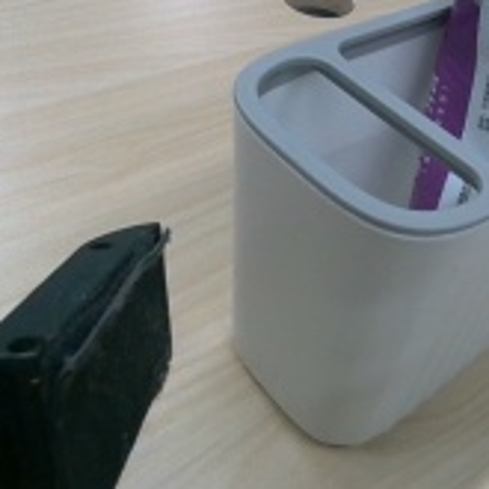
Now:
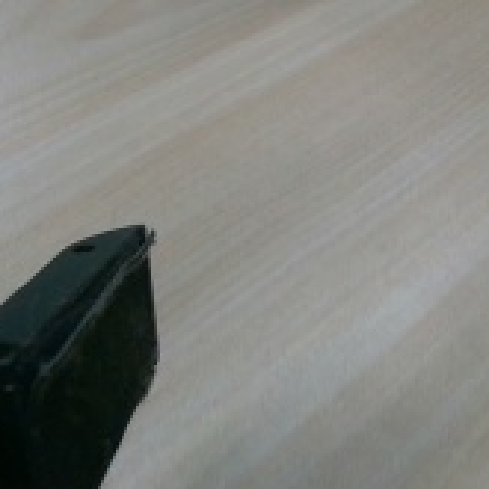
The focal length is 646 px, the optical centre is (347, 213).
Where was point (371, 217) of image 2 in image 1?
out of view
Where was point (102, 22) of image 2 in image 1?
out of view
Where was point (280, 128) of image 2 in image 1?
out of view
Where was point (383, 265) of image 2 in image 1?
out of view
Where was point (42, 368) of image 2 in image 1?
on the gripper
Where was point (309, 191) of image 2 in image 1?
out of view
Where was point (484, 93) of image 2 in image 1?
out of view
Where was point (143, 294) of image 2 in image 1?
on the gripper
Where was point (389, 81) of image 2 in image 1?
out of view
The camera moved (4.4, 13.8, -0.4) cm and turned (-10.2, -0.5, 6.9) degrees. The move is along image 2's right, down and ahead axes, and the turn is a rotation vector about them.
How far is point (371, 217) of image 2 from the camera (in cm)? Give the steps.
Same point in image 1: out of view, so can't triangulate
Depth ~ 16.5 cm
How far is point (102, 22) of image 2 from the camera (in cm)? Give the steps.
Same point in image 1: out of view, so can't triangulate
Depth ~ 20.2 cm
